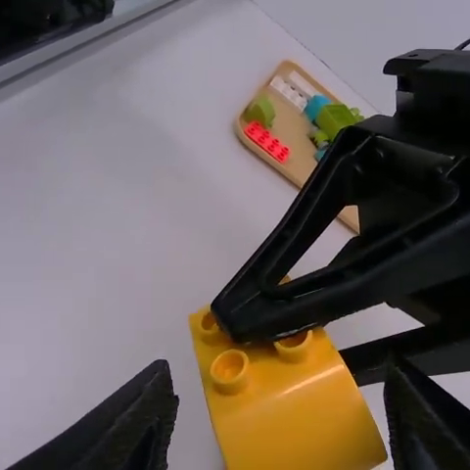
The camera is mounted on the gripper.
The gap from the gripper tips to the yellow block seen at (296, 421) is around 0.016 m.
